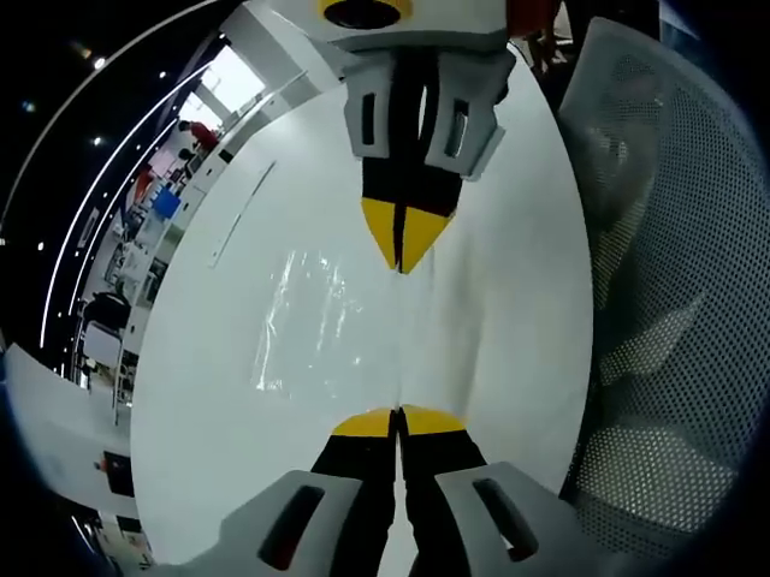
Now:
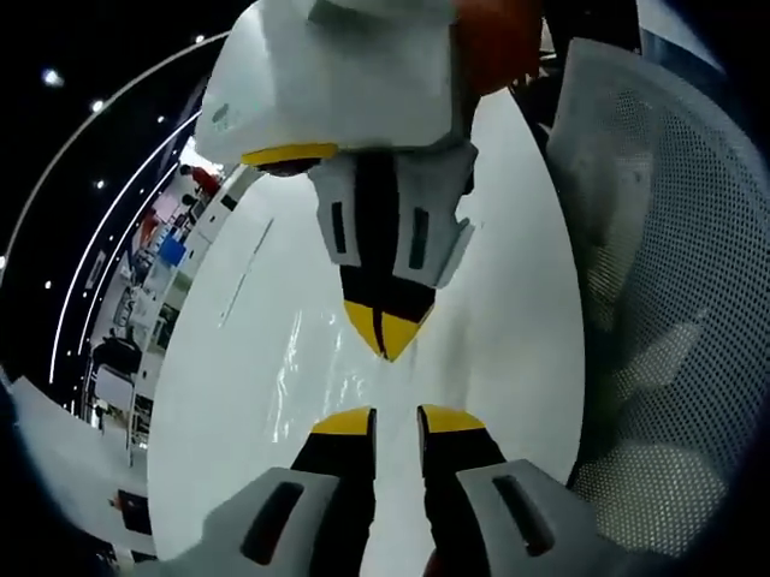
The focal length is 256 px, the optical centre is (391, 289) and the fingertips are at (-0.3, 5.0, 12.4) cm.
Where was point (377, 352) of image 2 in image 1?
[391, 264]
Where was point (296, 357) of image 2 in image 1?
[287, 294]
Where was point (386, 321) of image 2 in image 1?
[410, 219]
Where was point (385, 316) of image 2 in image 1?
[410, 211]
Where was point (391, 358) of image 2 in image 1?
[406, 269]
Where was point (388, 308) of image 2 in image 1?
[414, 201]
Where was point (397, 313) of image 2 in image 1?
[424, 206]
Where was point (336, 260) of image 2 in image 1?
[359, 153]
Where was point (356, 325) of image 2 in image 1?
[372, 229]
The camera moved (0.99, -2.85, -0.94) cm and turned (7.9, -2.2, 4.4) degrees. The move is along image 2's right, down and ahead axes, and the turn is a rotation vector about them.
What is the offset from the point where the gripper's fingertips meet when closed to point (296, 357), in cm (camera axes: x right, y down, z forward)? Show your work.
Match in image 1: (287, 294)
Lens distortion: too large to triangulate
Depth ≈ 28.8 cm
Right of the camera ≈ -11.6 cm
Down from the camera ≈ 8.3 cm
From the fingertips = (right, down, depth) − fingertips = (-11.6, 8.3, 28.8) − (-0.3, 5.0, 12.4) = (-11.3, 3.3, 16.4) cm
If I closed now, would that point be between the fingertips? no
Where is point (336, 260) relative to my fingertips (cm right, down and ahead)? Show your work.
Match in image 1: (359, 153)
Lens distortion: too large to triangulate
Depth ≈ 13.3 cm
Right of the camera = (x − centre x) × depth / focal length = (336 − 391) × 13.3 / 256 = -2.9 cm
Down from the camera = (y − centre y) × depth / focal length = (260 − 289) × 13.3 / 256 = -1.5 cm
From the fingertips = (right, down, depth) − fingertips = (-2.9, -1.5, 13.3) − (-0.3, 5.0, 12.4) = (-2.6, -6.5, 0.9) cm
If I closed now, would that point be between the fingertips? no
